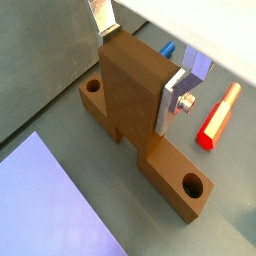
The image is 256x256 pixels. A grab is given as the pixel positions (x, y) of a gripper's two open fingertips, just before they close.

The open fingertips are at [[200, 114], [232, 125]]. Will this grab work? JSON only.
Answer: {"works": true}

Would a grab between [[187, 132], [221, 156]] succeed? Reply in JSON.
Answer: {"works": true}

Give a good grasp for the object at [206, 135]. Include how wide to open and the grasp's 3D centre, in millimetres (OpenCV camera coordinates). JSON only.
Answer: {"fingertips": [[197, 116], [229, 140]], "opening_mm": 45, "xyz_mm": [119, -1, 211]}

